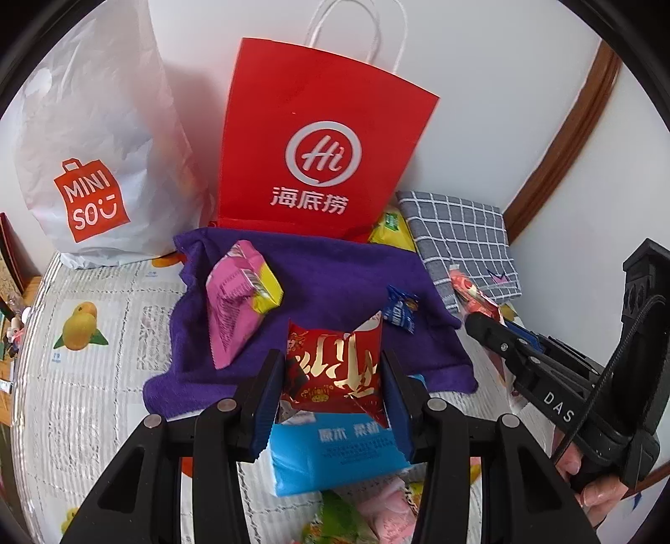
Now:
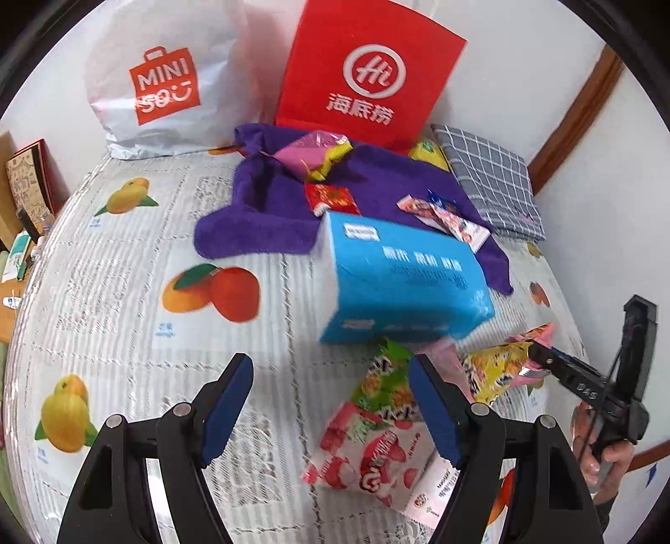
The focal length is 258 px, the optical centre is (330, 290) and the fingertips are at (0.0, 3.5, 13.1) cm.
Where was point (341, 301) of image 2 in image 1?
[278, 491]
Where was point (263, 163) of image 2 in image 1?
[201, 298]
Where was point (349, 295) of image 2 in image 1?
[286, 484]
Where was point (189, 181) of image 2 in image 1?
[133, 312]
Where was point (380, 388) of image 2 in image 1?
[321, 536]
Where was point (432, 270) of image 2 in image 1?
[371, 440]
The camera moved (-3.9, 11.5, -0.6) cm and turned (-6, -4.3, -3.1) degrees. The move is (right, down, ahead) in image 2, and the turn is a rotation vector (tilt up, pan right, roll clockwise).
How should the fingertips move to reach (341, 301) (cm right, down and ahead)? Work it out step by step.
Same point in image 1: (278, 491)
Lens distortion: too large to triangulate
Estimated depth ≈ 15.8 cm
Right of the camera = (x - centre x) * depth / focal length = (341 - 330) * 15.8 / 258 = 0.7 cm
Down from the camera = (y - centre y) * depth / focal length = (301 - 290) * 15.8 / 258 = 0.7 cm
Offset = (right, down, depth) - fingertips = (0.7, 0.7, 15.8) - (0.0, 3.5, 13.1) = (0.7, -2.8, 2.7) cm
Would closing now pinch that exact spot? no
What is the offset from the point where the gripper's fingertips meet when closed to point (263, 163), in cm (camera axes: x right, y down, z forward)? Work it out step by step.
Same point in image 1: (201, 298)
Lens distortion: too large to triangulate
Estimated depth ≈ 25.5 cm
Right of the camera ≈ -7.4 cm
Down from the camera ≈ -14.2 cm
Offset = (right, down, depth) - fingertips = (-7.4, -14.2, 25.5) - (0.0, 3.5, 13.1) = (-7.4, -17.7, 12.4) cm
Would closing now pinch that exact spot? no
